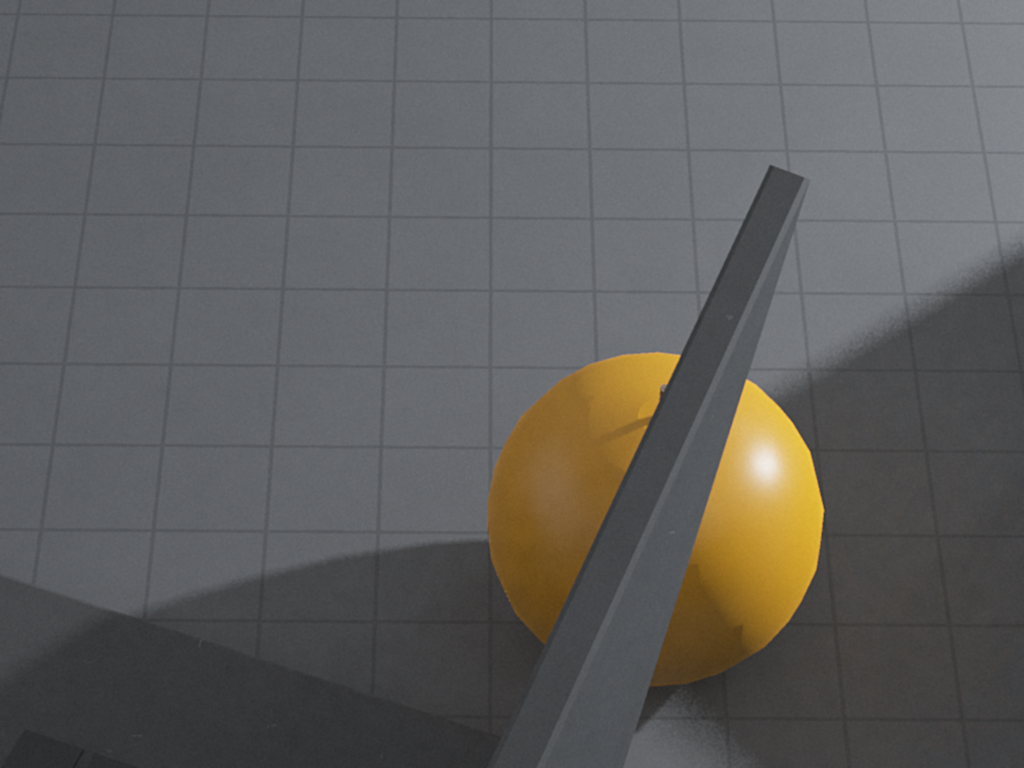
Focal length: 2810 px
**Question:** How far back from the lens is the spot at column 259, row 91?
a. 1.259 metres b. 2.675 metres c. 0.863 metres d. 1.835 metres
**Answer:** c. 0.863 metres

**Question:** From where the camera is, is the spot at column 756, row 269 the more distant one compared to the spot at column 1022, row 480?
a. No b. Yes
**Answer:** a. No

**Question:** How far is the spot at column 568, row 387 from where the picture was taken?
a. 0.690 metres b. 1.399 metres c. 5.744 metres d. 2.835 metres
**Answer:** a. 0.690 metres

